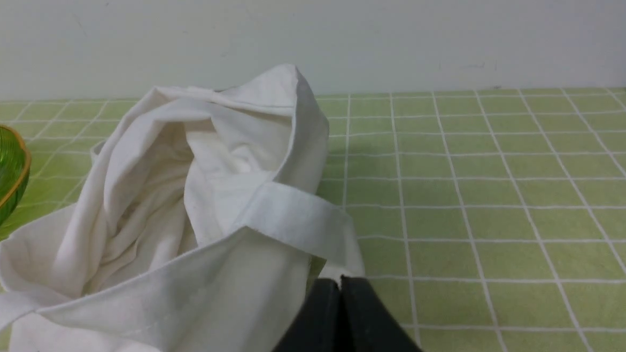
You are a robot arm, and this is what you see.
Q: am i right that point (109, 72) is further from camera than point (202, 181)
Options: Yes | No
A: Yes
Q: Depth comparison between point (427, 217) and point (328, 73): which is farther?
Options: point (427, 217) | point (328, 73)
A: point (328, 73)
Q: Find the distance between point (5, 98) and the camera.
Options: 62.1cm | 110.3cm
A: 62.1cm
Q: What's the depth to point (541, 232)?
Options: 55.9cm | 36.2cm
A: 36.2cm
